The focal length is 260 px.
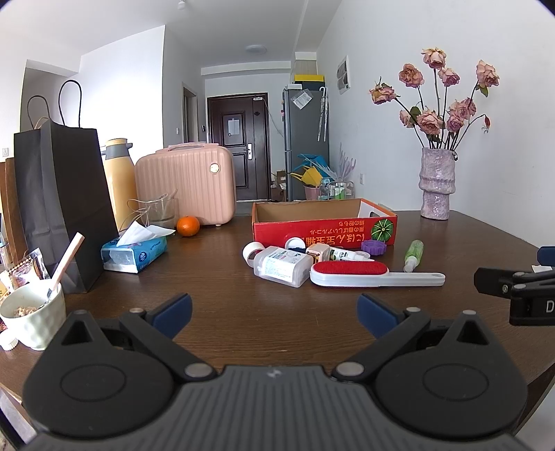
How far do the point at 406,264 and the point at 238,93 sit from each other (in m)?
5.065

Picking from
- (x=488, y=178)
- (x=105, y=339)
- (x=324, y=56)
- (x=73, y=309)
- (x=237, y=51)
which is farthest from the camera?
(x=237, y=51)

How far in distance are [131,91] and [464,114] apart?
3.308 metres

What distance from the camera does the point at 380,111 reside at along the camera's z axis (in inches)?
63.52

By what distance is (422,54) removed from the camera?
3.106 ft

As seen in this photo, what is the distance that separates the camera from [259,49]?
3497 millimetres

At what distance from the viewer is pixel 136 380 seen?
0.049 metres

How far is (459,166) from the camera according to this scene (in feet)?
2.853

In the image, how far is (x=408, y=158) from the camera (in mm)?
1338

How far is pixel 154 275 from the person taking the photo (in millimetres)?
472

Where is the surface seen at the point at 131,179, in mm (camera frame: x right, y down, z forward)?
(-463, -165, 735)

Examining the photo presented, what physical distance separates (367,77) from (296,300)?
6.576 feet

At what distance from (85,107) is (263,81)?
10.904 ft

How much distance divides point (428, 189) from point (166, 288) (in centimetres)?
82.9

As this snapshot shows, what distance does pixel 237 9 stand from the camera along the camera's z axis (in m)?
2.177

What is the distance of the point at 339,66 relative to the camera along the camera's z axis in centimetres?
231.6

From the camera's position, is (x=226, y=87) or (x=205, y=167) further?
(x=226, y=87)

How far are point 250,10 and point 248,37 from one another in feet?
2.818

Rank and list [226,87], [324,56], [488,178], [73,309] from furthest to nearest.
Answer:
[226,87] → [324,56] → [488,178] → [73,309]

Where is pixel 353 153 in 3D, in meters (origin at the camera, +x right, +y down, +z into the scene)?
(0.745, -0.733, 2.314)

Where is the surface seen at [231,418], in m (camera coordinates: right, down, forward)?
(-0.009, 0.038, 0.042)

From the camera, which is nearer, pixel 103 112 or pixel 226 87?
pixel 103 112

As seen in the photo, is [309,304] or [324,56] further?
[324,56]
